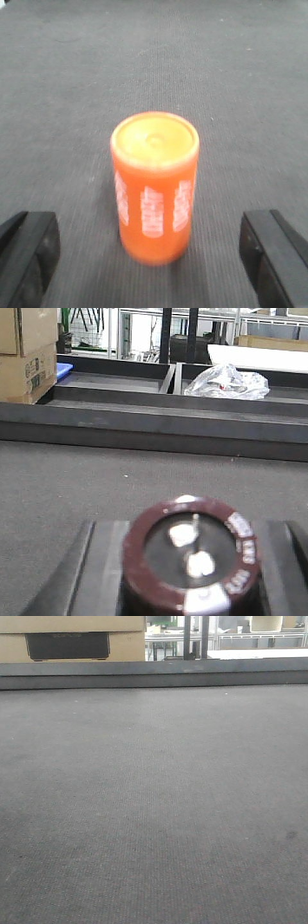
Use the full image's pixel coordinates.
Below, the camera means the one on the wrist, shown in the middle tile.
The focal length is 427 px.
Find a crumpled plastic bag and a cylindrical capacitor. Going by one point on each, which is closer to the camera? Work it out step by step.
Crumpled plastic bag: pixel (226, 382), depth ≈ 152.8 cm
Cylindrical capacitor: pixel (191, 565), depth ≈ 8.8 cm
Compare the depths: 8.8 < 152.8
Closer to the camera: cylindrical capacitor
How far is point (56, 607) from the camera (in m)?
0.082
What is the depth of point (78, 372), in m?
1.774
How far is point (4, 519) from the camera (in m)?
0.578
